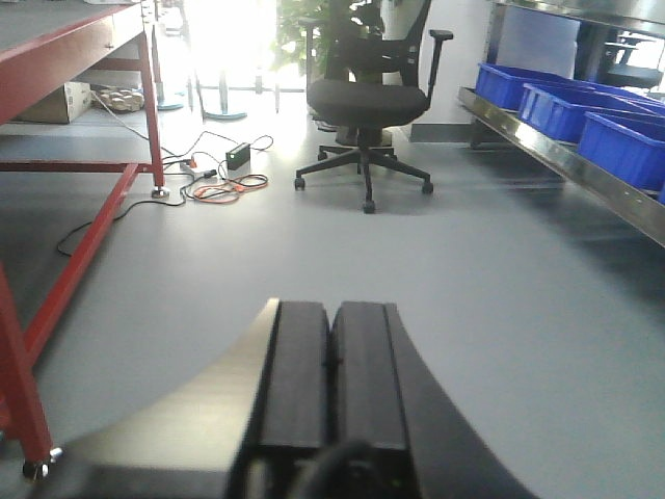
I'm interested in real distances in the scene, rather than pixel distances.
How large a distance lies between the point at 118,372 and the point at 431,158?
6.504 ft

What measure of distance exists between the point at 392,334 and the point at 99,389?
4.272 feet

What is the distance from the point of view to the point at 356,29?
2.552 m

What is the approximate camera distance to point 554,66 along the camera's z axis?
2.931m

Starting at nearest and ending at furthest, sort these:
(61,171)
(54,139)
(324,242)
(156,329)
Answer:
(156,329) → (324,242) → (61,171) → (54,139)

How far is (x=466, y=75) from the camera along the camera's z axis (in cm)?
286.1

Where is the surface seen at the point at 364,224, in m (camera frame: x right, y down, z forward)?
(0.172, 0.001, 2.057)

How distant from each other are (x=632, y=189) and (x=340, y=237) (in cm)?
97.5

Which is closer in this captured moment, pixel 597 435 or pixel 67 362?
pixel 597 435

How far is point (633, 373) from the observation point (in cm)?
137.8

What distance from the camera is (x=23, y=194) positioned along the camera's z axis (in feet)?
7.054

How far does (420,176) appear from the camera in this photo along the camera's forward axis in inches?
92.88

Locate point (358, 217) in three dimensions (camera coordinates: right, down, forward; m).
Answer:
(0.155, -0.024, 2.102)

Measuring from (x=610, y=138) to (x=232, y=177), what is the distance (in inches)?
60.70

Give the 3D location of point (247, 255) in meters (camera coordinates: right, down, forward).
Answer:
(-0.258, 0.111, 1.810)

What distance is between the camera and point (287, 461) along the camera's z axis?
0.265 ft

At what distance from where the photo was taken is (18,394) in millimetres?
922

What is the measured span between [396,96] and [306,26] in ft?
1.759

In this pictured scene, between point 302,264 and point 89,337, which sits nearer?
point 89,337

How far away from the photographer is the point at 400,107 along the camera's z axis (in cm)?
197.7

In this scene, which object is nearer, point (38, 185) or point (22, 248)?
point (22, 248)

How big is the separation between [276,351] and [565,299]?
1.762m

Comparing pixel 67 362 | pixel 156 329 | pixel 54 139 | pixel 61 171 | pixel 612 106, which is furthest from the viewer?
pixel 54 139
